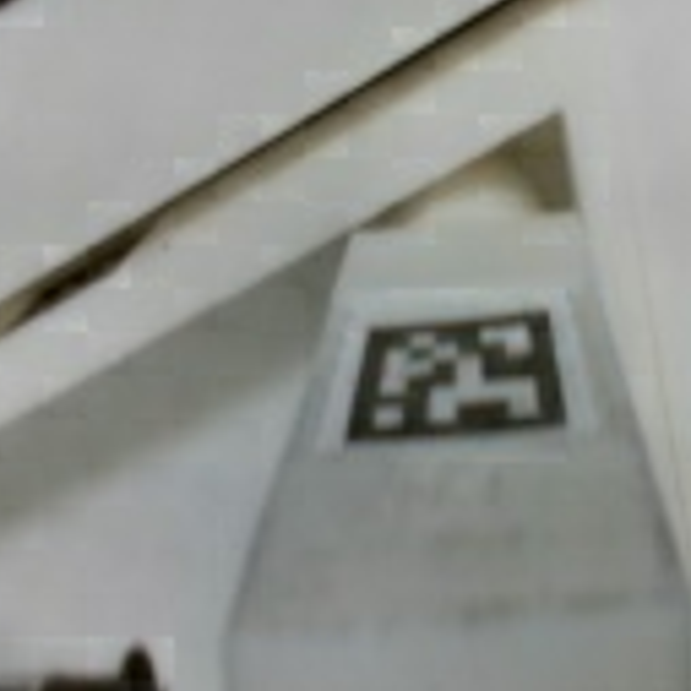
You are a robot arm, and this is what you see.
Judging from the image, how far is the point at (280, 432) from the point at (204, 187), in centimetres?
~3.8 centimetres

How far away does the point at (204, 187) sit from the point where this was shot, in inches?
~4.8 inches

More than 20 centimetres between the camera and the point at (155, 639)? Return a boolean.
False

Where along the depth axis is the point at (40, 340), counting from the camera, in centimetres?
~12.7 centimetres

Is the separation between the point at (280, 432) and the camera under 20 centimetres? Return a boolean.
True

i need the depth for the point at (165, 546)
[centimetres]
~15.9 centimetres

